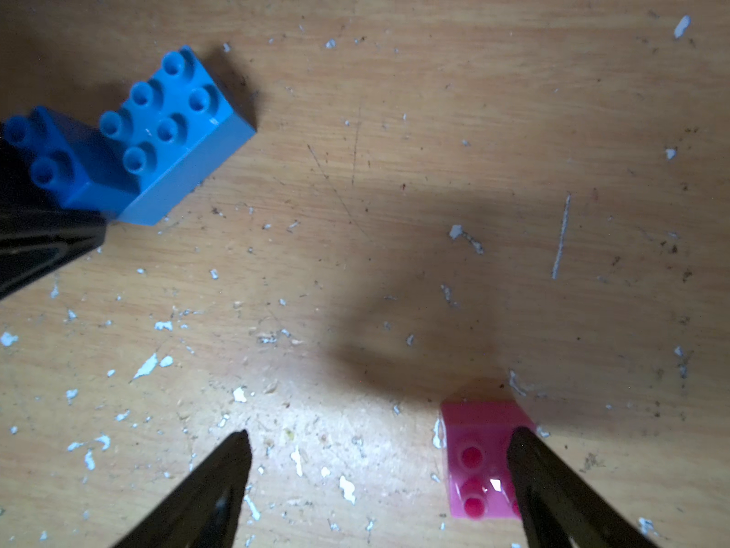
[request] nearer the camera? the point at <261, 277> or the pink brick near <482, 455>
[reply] the pink brick near <482, 455>
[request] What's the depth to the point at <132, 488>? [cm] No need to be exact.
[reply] about 14 cm
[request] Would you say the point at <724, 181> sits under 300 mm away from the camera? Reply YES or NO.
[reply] YES
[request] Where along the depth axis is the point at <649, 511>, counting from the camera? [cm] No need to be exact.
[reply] about 12 cm
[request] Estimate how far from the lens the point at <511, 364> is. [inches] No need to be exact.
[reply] about 5 in
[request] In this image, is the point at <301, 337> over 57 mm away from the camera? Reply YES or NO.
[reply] YES
